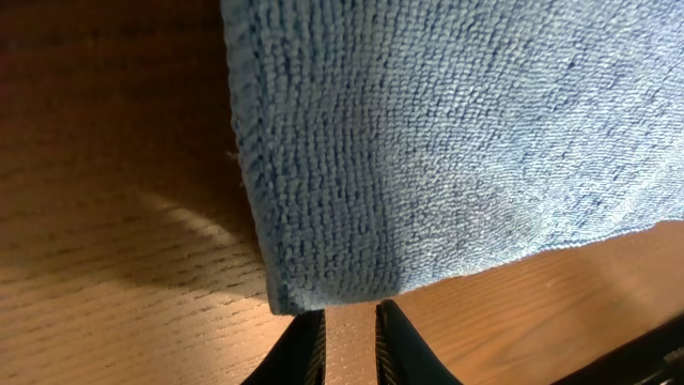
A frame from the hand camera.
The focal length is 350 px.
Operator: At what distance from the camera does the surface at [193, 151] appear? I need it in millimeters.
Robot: ~59mm
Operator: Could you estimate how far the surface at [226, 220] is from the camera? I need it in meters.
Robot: ~0.070m
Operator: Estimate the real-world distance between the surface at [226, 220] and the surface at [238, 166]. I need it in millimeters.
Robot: ~13mm
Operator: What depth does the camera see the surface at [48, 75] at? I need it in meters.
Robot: ~0.045m
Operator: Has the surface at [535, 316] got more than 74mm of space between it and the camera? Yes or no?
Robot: yes
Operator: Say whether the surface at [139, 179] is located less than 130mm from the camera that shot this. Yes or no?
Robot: yes
